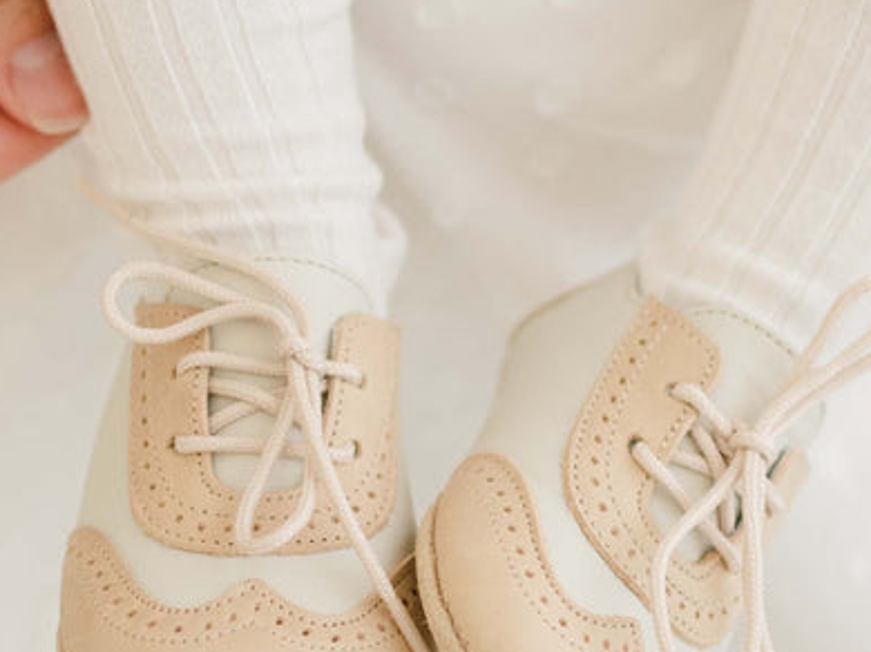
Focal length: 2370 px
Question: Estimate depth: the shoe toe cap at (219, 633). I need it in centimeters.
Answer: 38.4

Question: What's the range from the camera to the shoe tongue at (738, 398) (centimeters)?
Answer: 41.5

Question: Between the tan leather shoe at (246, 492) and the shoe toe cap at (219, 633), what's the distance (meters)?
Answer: 0.023

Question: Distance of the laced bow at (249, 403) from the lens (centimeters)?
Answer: 40.4

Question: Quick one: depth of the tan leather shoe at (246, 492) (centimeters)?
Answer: 39.0

